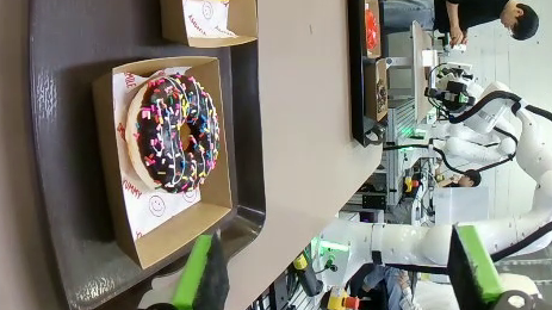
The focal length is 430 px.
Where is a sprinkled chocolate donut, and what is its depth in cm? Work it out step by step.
Location: (172, 103)
Endpoints: (172, 75), (172, 192)
Size in pixels = 192 - 75 = 117 px
True size ≈ 8.8 cm
Depth = focal length × true size / size in pixels = 430 × 8.8 / 117 = 32.3 cm
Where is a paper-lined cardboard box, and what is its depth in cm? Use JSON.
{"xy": [180, 216], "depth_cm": 35.1}
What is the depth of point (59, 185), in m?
0.243
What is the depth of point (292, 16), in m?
0.640
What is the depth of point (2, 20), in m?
0.202
